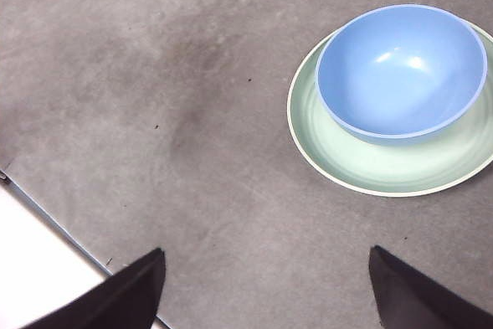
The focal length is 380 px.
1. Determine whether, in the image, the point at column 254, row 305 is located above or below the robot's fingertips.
below
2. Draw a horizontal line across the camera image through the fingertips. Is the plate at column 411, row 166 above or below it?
above
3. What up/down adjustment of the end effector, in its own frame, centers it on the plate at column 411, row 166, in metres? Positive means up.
-0.048
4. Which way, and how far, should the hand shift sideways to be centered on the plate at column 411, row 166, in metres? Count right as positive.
0.129
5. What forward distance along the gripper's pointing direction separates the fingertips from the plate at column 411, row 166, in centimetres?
21.2
